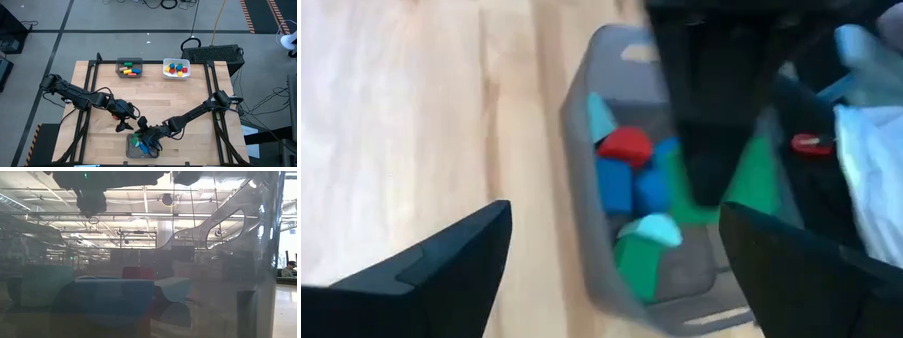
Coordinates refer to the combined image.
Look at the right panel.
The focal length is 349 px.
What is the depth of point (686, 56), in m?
0.112
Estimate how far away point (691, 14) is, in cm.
10.1
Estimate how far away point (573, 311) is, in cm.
23.8
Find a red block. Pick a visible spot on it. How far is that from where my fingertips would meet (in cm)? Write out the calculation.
Where the fingertips would meet: at (616, 222), depth: about 11.0 cm
Red block: at (626, 145), depth: about 26.4 cm
Forward = object depth - fingertip depth = 26.4 - 11.0 = 15.4 cm
Right of the fingertips: about 2.1 cm
Down from the fingertips: about -3.2 cm
Distance = sqrt(forward^2 + right^2 + down^2) = sqrt(15.4^2 + 2.1^2 + (-3.2)^2) = 15.9 cm
